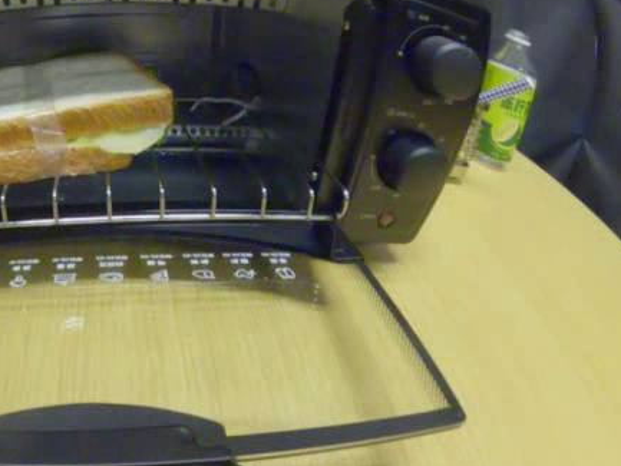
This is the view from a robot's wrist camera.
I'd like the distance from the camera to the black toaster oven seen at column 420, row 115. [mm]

221mm.

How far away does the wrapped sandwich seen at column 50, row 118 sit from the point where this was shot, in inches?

6.1in.

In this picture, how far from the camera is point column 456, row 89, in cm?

20.6cm.

